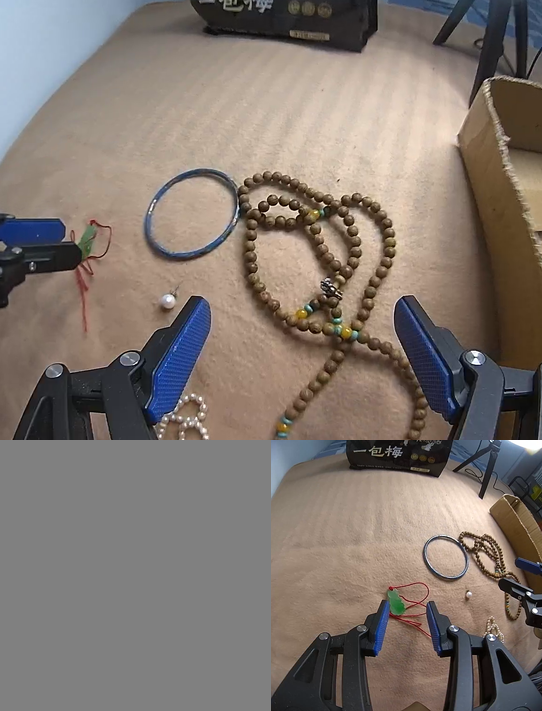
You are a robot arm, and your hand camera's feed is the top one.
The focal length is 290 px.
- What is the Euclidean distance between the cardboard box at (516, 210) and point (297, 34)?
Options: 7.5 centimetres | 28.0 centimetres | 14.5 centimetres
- 28.0 centimetres
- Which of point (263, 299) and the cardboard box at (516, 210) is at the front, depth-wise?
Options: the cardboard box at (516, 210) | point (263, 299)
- the cardboard box at (516, 210)
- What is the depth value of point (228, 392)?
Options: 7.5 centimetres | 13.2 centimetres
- 13.2 centimetres
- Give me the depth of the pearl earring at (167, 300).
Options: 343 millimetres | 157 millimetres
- 157 millimetres
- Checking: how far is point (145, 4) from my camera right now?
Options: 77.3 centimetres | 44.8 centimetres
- 44.8 centimetres
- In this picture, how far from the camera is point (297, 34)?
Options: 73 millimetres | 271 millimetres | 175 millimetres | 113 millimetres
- 271 millimetres
